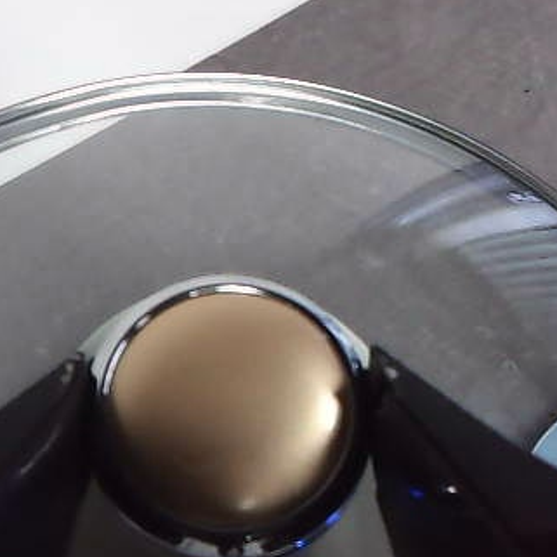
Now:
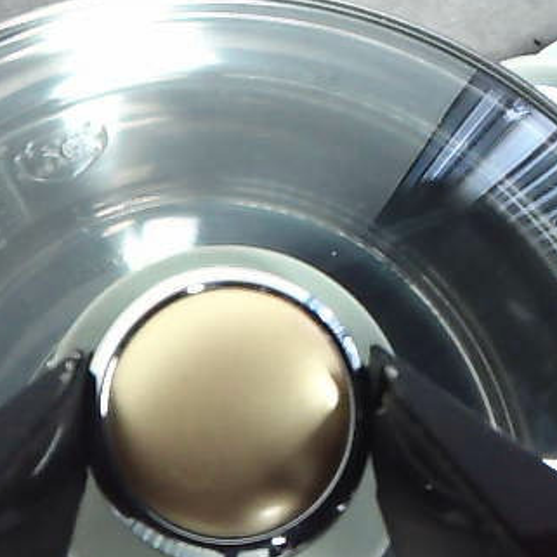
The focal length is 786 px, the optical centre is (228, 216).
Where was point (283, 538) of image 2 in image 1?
moved
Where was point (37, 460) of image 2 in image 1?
on the gripper
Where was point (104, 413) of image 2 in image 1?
moved
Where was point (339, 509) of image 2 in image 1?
moved
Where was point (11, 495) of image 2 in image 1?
on the gripper
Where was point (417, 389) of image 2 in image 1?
on the gripper
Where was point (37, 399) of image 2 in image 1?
on the gripper
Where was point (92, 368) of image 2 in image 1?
on the gripper
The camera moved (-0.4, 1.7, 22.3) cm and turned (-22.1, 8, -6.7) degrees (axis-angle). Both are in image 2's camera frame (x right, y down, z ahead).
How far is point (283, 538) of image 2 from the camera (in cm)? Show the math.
Same point in image 1: it moved, so can't triangulate
Depth by eye ≈ 11.7 cm
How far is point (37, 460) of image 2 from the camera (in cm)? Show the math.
Same point in image 1: it moves with the camera, so can't triangulate
Depth by eye ≈ 10.4 cm
